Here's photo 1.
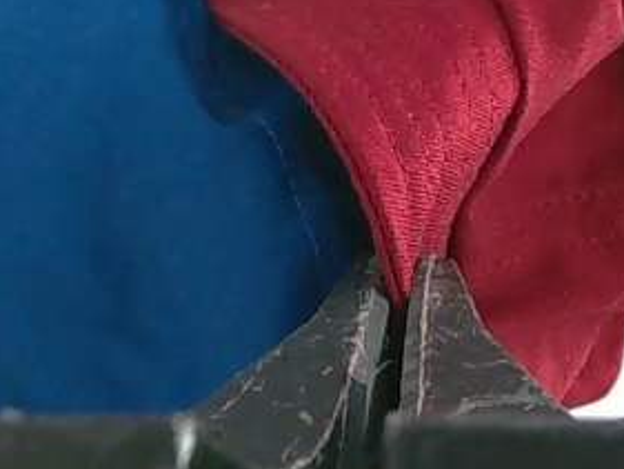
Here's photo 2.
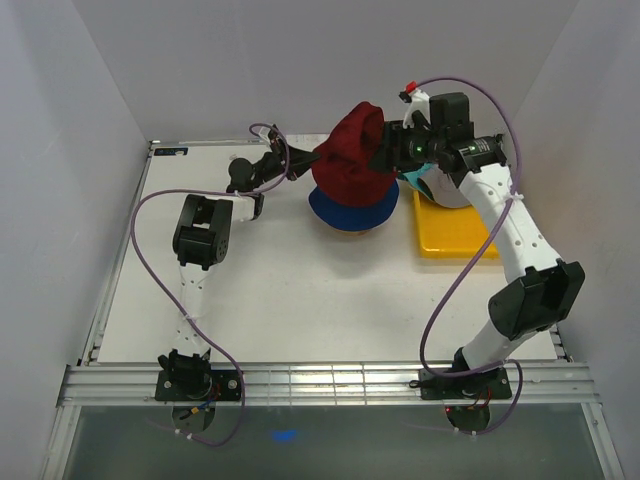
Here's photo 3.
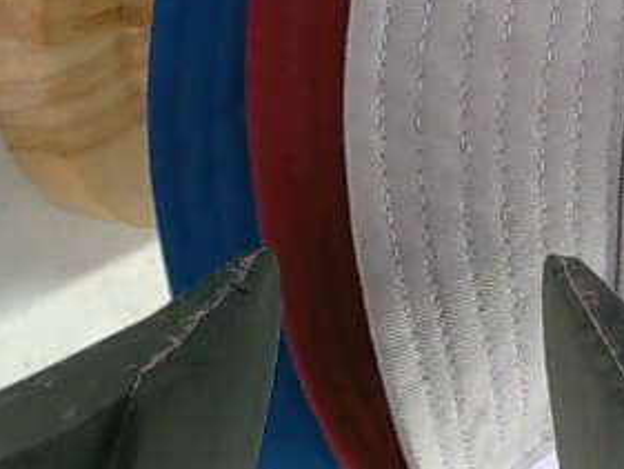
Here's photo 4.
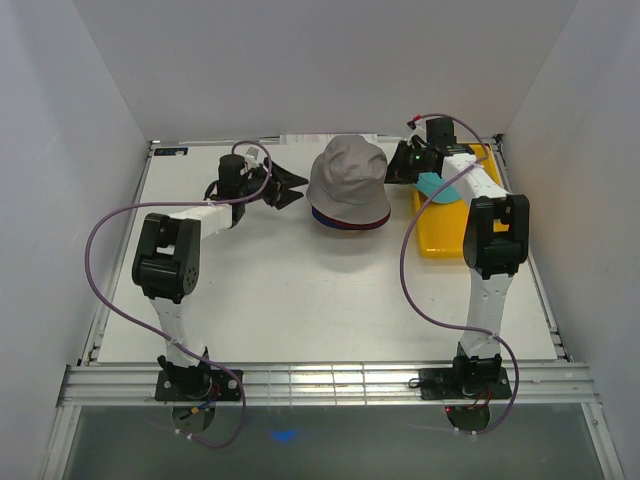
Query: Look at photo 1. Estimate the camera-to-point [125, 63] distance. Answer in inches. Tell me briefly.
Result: It's about 6.5 inches away.
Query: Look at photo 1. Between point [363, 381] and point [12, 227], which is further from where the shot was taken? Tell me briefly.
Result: It would be point [12, 227].
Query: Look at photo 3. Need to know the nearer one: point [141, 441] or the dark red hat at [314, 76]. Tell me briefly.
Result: Point [141, 441] is closer to the camera.
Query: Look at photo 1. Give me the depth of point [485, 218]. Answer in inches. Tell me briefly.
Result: 6.2 inches from the camera.
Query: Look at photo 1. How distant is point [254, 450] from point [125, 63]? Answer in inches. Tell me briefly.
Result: That's roughly 4.3 inches.
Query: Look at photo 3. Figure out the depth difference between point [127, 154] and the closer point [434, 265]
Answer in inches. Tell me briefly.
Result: Just about 4.1 inches.
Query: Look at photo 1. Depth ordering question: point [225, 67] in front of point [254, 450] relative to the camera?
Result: No.
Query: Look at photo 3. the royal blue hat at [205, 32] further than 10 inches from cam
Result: No.
